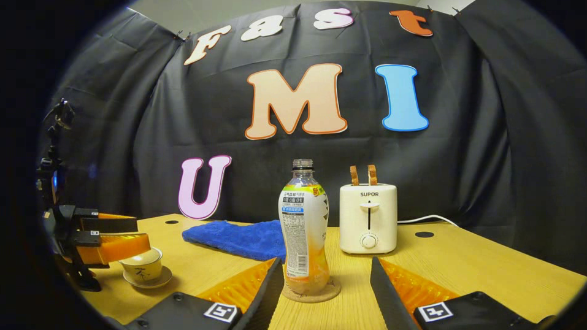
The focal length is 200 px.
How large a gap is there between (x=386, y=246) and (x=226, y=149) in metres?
0.722

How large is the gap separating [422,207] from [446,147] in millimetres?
260

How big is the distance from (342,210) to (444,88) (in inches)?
25.92

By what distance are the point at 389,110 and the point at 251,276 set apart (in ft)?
2.279

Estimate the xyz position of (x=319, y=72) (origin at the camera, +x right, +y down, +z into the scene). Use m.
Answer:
(0.083, -0.413, 0.695)

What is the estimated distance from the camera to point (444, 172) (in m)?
0.540

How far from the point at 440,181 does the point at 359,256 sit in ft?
1.429

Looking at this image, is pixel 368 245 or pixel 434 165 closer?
pixel 368 245

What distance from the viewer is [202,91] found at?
2.879 feet

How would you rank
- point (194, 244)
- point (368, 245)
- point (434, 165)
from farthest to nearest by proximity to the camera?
point (434, 165)
point (194, 244)
point (368, 245)

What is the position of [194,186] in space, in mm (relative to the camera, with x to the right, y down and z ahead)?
(-479, 103, 852)

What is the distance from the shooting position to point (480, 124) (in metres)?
0.476

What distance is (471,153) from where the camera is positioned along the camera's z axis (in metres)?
0.497

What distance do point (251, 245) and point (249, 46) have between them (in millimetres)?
977

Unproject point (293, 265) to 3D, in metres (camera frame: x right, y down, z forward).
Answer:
(-0.006, 0.157, 0.241)

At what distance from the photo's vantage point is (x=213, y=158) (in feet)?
2.757

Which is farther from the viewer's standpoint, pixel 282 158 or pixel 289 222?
pixel 282 158

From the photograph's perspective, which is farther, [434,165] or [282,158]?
[282,158]

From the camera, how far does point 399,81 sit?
1.970 feet

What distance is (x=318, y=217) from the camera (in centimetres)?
23.7

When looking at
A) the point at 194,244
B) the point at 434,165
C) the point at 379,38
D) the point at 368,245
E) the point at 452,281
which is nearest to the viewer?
the point at 452,281

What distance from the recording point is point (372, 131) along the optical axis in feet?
2.100

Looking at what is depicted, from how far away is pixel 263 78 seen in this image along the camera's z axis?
2.489 feet
